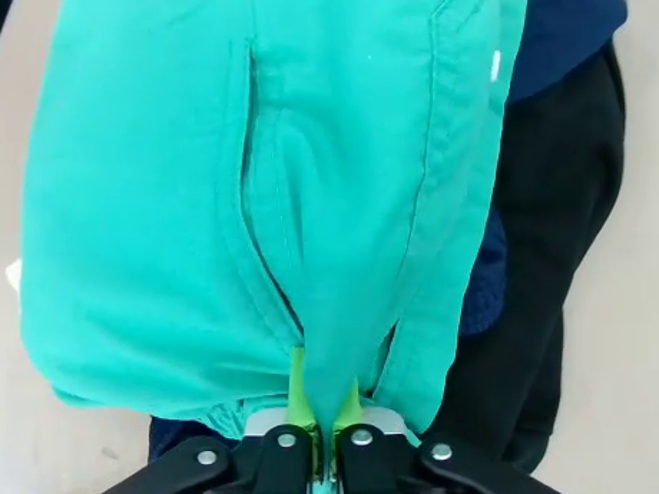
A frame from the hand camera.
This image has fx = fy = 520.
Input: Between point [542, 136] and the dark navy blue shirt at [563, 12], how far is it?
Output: 6.7 centimetres.
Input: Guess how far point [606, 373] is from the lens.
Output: 27.6 centimetres.
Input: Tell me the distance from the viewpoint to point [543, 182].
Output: 24.7 centimetres.
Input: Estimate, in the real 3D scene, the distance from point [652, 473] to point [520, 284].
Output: 17.6 centimetres.
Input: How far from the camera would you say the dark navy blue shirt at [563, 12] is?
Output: 22.7 centimetres.
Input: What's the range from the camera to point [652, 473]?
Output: 27.2 centimetres.
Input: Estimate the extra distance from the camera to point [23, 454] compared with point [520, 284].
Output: 7.4 centimetres.
